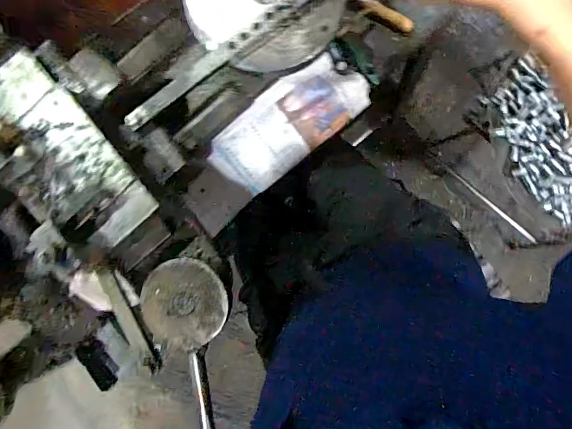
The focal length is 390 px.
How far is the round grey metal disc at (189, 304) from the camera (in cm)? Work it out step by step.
Edges: (185, 256), (185, 353)
Physical size ≈ 11.0 cm
Size in pixels = 353 - 256 = 97 px
Depth = focal length * physical size / size in pixels = 390 * 11.0 / 97 = 44.2 cm
